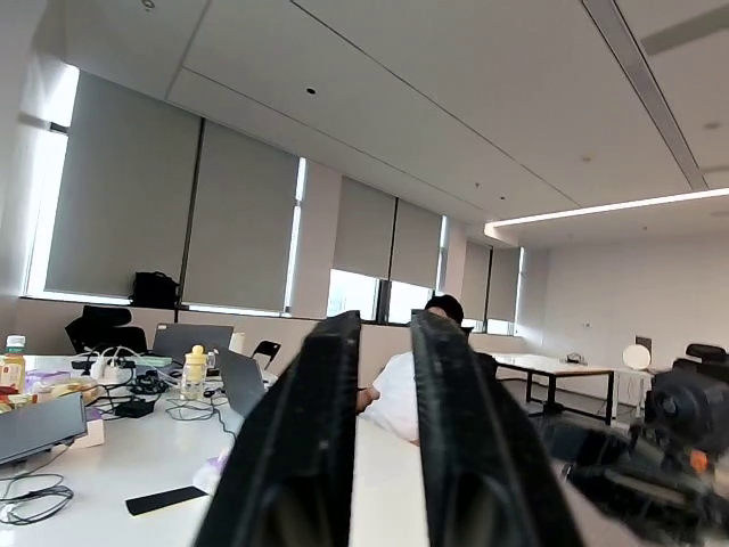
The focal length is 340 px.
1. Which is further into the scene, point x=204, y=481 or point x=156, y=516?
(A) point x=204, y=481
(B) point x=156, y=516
(A)
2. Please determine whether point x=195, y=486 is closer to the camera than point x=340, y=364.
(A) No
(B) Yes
(A)
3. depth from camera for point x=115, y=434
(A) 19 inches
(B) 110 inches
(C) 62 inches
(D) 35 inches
(D)
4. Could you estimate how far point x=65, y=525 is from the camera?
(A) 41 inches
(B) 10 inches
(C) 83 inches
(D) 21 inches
(D)
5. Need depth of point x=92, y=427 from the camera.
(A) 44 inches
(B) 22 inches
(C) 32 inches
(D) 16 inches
(C)
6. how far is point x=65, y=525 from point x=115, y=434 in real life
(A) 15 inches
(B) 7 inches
(A)
